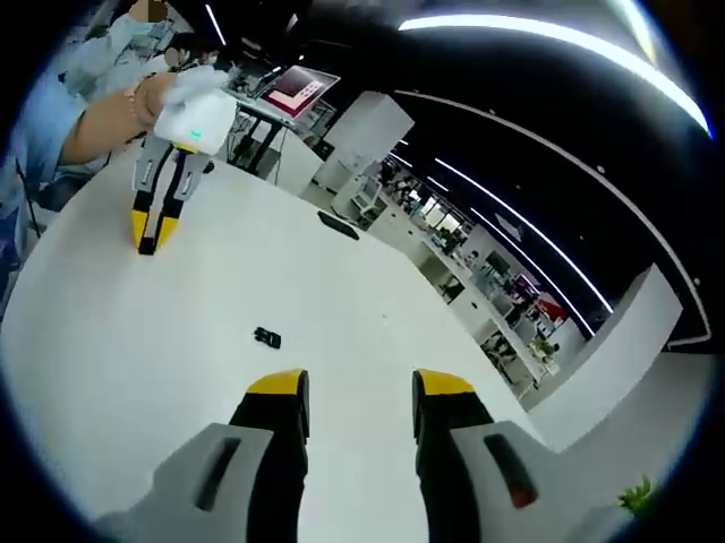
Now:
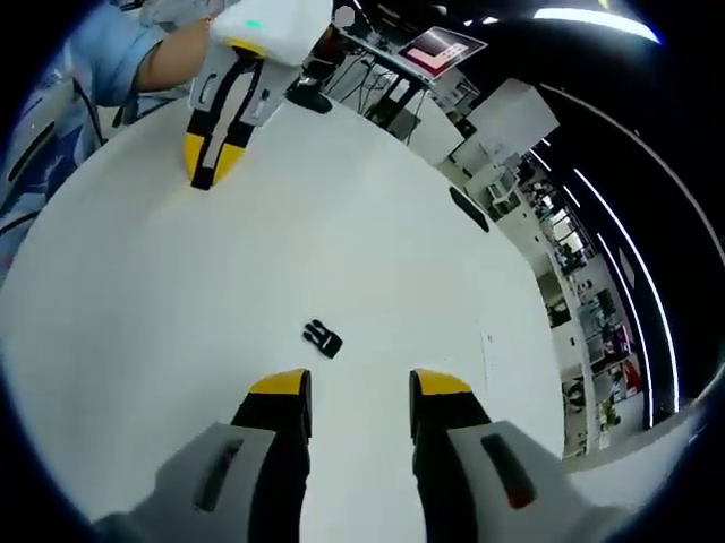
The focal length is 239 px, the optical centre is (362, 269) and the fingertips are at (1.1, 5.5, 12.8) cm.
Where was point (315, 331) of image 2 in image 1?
[262, 334]
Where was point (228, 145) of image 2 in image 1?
[166, 218]
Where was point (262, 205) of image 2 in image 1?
[195, 259]
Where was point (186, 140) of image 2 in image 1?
[133, 217]
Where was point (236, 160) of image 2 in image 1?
[173, 228]
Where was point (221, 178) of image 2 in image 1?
[163, 244]
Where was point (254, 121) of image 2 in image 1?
[183, 197]
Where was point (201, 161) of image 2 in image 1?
[144, 232]
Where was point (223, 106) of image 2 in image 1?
[156, 186]
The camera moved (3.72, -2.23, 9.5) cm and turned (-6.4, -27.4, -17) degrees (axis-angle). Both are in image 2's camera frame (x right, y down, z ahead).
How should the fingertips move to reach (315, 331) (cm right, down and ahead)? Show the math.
Match in image 1: (262, 334)
Lens distortion: too large to triangulate
Depth: about 17.8 cm
Right of the camera: about -3.6 cm
Down from the camera: about 4.8 cm
Offset = (right, down, depth) - fingertips = (-3.6, 4.8, 17.8) - (1.1, 5.5, 12.8) = (-4.7, -0.7, 5.0) cm
Between the fingers? no
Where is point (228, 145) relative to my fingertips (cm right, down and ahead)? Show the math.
Match in image 1: (166, 218)
Lens distortion: too large to triangulate
Depth: about 15.7 cm
Right of the camera: about -11.2 cm
Down from the camera: about -10.4 cm
Offset = (right, down, depth) - fingertips = (-11.2, -10.4, 15.7) - (1.1, 5.5, 12.8) = (-12.3, -15.9, 2.9) cm
Between the fingers? no
